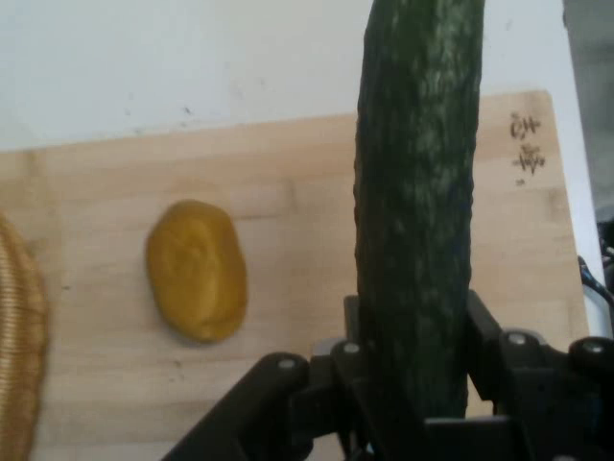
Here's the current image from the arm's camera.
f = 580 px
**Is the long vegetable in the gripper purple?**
No, it's dark green.

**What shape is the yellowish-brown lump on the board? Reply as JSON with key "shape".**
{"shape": "oval"}

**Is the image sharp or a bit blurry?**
A bit blurry.

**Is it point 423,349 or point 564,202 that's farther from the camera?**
point 564,202

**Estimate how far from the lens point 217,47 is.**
about 42.9 cm

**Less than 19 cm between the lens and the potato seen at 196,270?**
no

